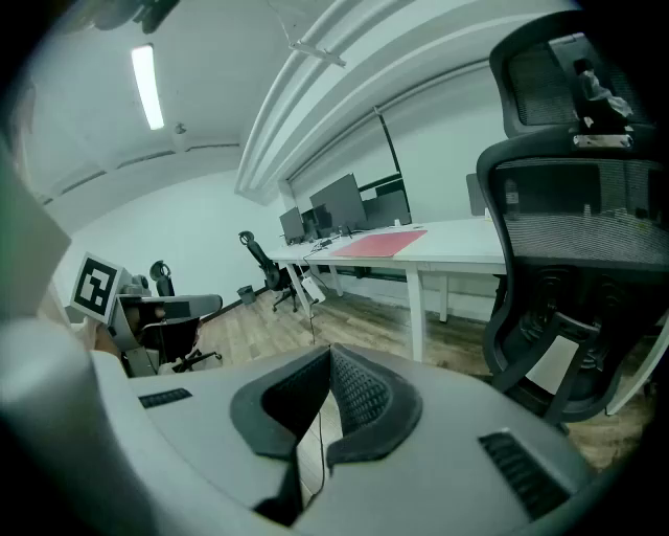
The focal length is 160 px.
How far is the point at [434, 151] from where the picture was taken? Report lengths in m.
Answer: About 0.905 meters.
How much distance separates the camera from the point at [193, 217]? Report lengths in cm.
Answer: About 214.3 centimeters.
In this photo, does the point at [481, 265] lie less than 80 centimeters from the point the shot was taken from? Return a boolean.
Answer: True
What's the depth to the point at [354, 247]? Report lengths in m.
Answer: About 0.899 meters.
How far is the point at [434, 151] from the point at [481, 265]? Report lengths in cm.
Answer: About 104.0 centimeters.
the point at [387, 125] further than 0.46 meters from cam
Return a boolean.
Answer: True
